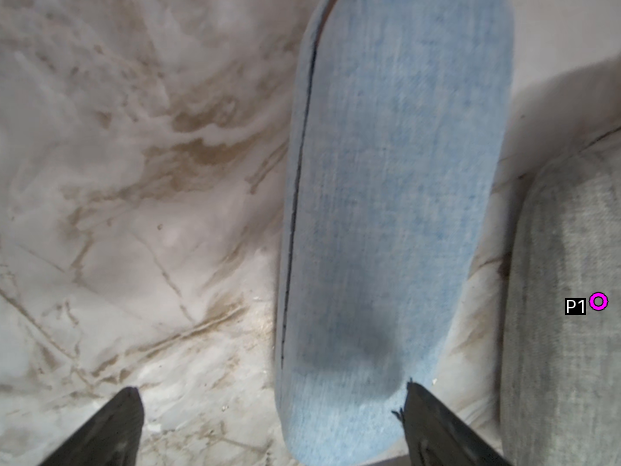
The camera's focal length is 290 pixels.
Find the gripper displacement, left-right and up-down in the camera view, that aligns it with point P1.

Right 9.7 cm, up 3.3 cm

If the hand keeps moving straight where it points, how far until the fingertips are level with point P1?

0.6 cm

